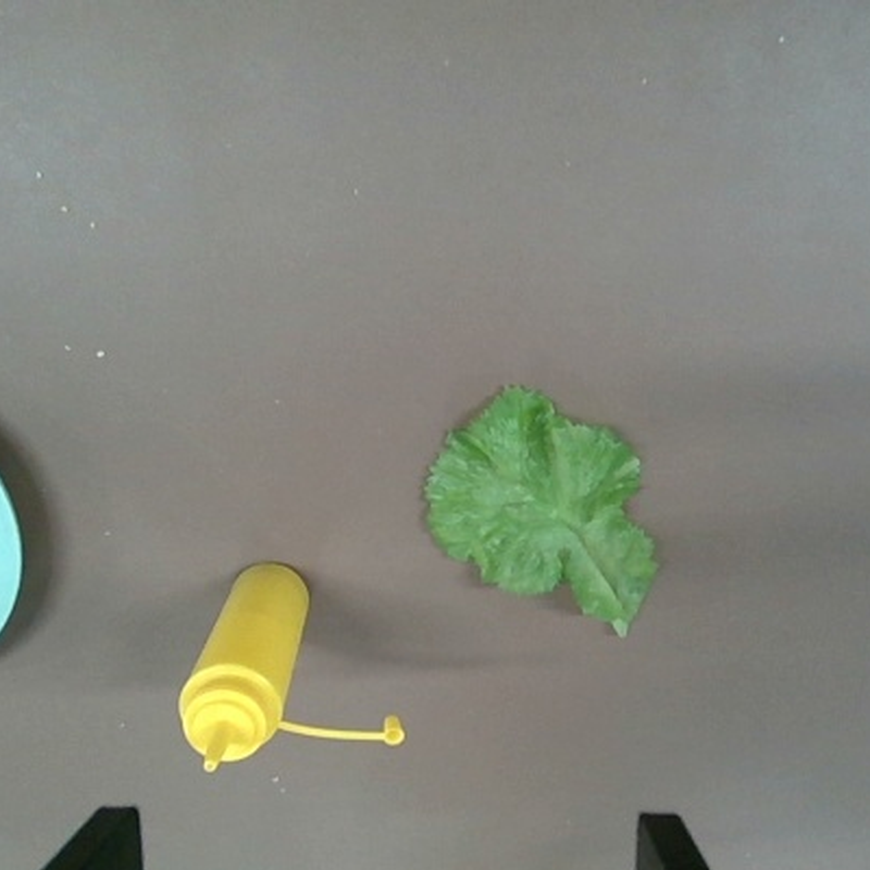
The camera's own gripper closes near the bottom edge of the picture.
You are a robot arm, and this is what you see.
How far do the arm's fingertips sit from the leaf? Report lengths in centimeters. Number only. 34.2
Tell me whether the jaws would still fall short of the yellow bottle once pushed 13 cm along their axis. Yes
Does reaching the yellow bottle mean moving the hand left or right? left
